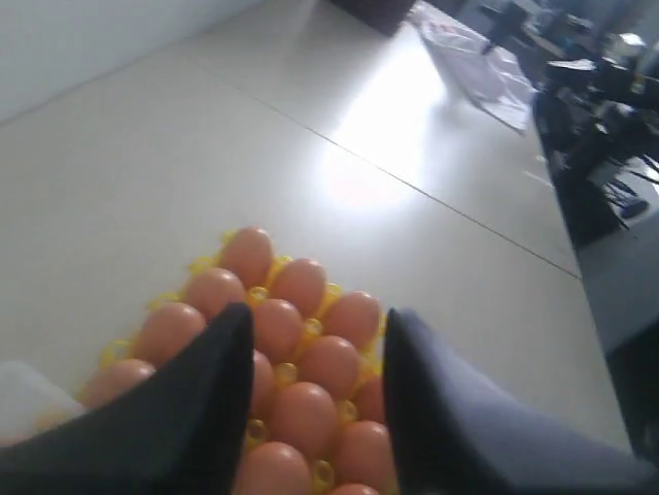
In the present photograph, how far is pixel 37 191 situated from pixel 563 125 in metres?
1.298

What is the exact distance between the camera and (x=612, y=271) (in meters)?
1.274

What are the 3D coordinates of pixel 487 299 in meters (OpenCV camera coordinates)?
(0.198, 0.092, 0.626)

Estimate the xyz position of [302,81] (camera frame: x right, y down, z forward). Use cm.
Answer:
(-4.4, -25.2, 89.6)

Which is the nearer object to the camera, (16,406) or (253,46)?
(16,406)

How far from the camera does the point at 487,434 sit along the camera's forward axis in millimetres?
64

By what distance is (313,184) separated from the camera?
2.173 feet

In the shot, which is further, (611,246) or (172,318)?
(611,246)

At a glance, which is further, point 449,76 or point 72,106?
point 449,76

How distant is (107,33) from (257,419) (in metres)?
0.506

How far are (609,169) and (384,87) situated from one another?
479 mm

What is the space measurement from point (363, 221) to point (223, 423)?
0.558 meters

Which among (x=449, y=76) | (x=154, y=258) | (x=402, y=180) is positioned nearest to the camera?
(x=154, y=258)

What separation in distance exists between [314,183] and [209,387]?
1.929 ft

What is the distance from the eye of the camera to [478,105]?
1.206 meters

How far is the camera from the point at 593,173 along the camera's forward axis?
3.404 ft

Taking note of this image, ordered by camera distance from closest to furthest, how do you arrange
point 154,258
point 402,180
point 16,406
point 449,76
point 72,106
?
point 16,406
point 154,258
point 72,106
point 402,180
point 449,76

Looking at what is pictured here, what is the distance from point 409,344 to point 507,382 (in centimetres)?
48.5

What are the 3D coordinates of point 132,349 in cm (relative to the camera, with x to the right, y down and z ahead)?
(-12.3, 7.8, 32.1)

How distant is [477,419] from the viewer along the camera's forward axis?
0.068m

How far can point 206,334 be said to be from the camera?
10.1cm

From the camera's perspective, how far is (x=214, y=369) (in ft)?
0.286

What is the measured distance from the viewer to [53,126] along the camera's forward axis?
0.541m
